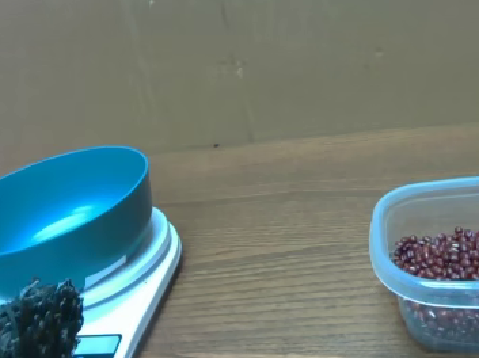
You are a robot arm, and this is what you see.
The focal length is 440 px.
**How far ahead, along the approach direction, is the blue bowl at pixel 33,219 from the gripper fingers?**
Approx. 28.0 cm.

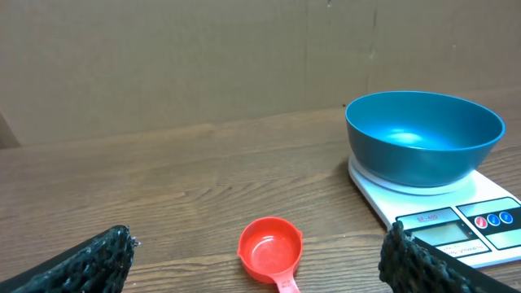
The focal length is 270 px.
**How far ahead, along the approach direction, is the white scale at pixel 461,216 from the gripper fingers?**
Approx. 15.2 cm.

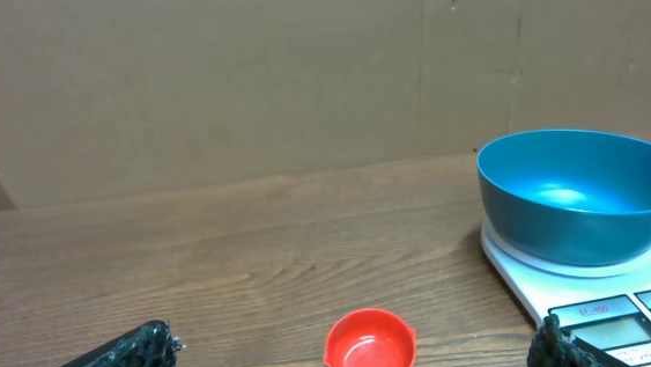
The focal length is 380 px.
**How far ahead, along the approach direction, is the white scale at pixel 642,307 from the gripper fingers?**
Approx. 15.2 cm.

